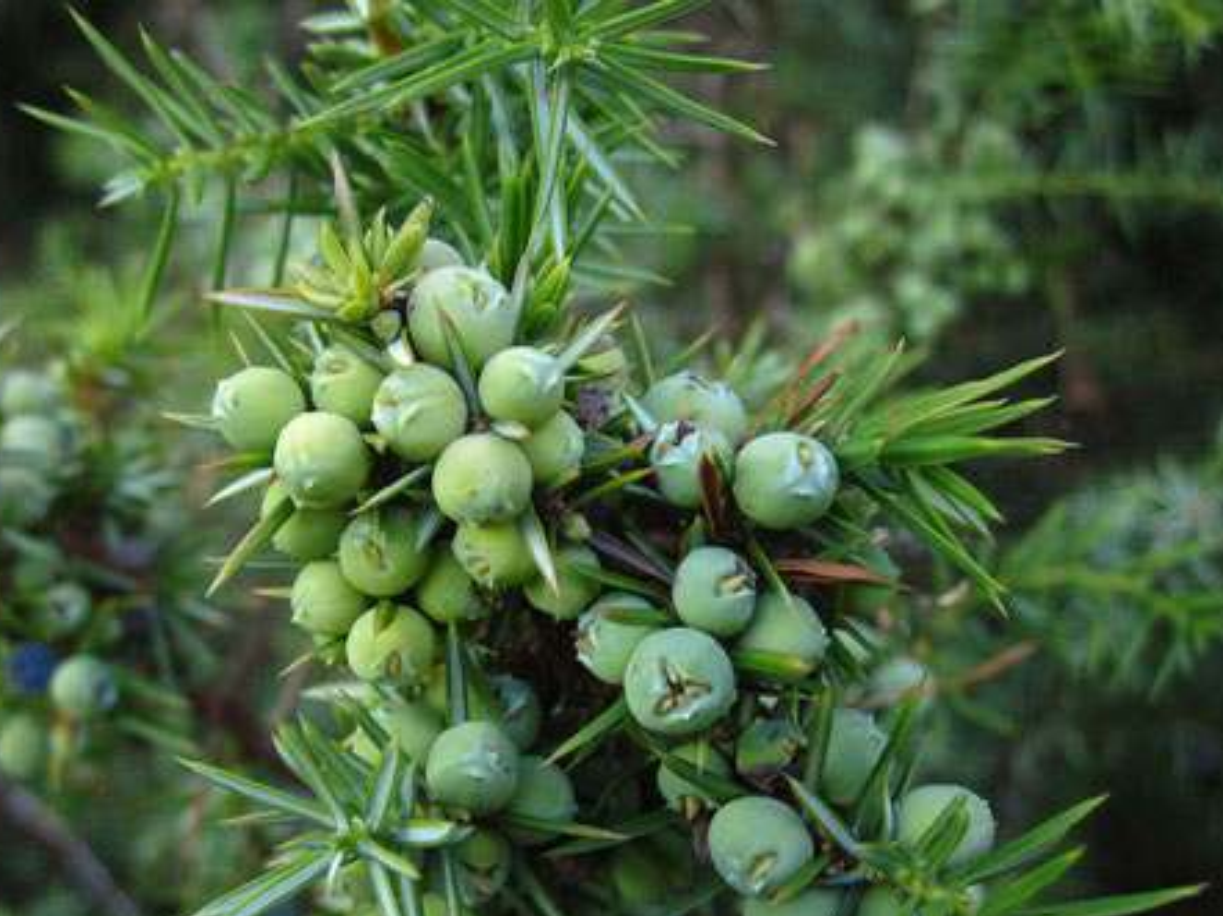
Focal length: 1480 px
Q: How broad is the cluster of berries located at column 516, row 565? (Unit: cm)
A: 4.6
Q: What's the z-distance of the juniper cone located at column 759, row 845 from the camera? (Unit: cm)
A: 10.7
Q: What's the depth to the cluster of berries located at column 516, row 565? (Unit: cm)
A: 10.8
